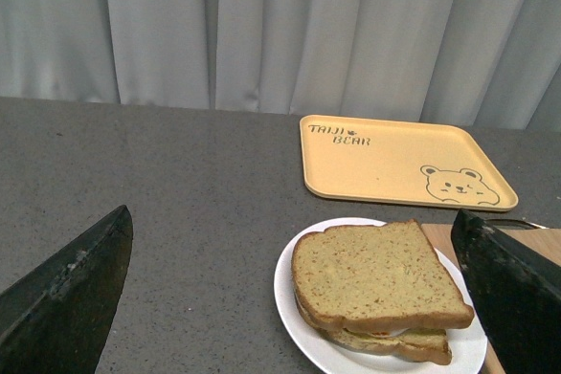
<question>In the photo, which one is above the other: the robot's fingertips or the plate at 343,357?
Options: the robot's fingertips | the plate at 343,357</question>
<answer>the robot's fingertips</answer>
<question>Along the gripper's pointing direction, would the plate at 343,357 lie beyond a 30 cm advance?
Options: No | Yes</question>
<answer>No</answer>
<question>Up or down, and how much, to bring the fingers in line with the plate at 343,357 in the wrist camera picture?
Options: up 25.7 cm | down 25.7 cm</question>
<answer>down 25.7 cm</answer>
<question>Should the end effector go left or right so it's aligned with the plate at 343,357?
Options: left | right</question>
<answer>right</answer>
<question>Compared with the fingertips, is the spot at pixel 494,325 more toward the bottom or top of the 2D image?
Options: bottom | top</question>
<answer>bottom</answer>
